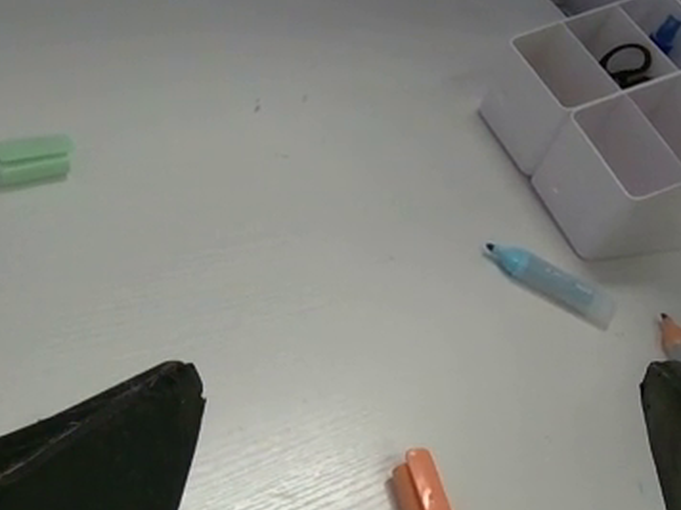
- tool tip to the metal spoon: metal spoon not visible
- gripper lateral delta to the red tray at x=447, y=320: no red tray in view
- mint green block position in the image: x=29, y=163
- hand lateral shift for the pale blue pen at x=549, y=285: right 3.1 inches
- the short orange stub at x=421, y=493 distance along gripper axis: 3.0 inches
